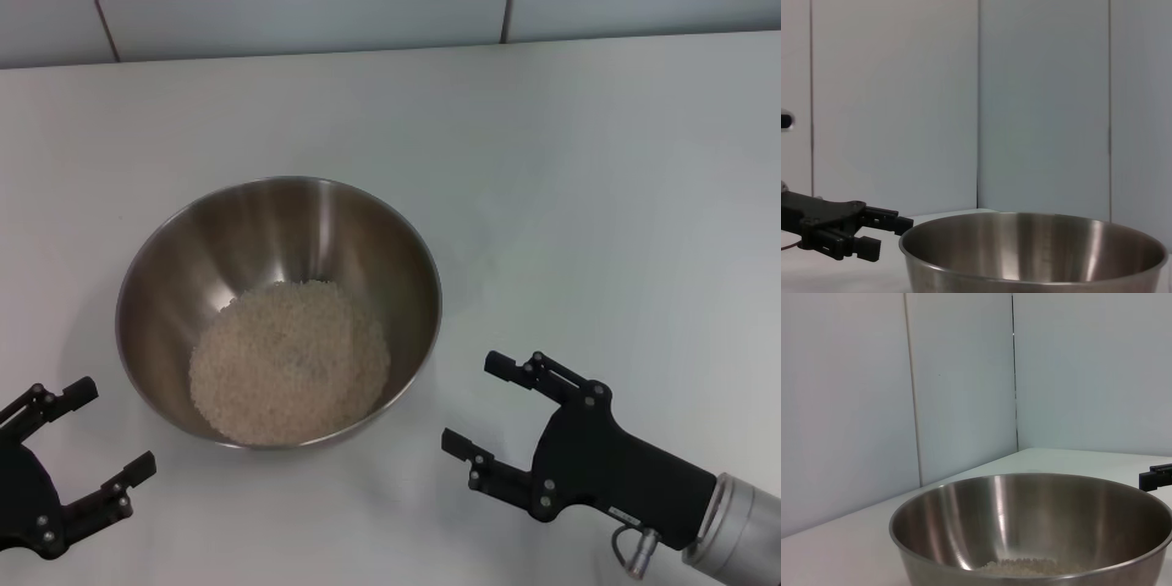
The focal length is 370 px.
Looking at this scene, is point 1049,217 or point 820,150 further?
point 820,150

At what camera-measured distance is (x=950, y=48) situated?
841 millimetres

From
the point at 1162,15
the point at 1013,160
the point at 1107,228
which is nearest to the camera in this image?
the point at 1107,228

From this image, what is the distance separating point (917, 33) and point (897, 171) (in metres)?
0.299

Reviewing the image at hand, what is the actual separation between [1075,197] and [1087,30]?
33.7 cm

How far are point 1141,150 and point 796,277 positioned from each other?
587 mm

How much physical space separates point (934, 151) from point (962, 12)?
1.071 feet

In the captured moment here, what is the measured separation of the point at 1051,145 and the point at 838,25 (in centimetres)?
49.3

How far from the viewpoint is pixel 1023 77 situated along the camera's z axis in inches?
33.37

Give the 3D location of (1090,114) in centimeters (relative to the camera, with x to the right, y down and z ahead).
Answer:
(22.0, -6.5, 74.2)

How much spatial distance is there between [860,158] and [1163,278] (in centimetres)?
58.0

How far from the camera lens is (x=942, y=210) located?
87.4cm

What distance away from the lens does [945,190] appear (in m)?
0.874

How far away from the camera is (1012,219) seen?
1.389ft

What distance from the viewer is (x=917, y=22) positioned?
2.611 ft

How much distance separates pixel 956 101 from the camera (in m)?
0.864

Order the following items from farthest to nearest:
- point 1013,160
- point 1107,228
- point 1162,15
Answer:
1. point 1013,160
2. point 1162,15
3. point 1107,228

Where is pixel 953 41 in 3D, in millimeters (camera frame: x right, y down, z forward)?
(-62, -240, 844)

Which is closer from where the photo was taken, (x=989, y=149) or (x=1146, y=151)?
(x=1146, y=151)

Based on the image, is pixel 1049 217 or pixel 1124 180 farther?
pixel 1124 180

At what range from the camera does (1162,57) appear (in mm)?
625

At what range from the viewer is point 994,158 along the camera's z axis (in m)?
0.915

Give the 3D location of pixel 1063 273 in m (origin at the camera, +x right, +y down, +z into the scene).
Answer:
(0.088, 0.133, 0.394)
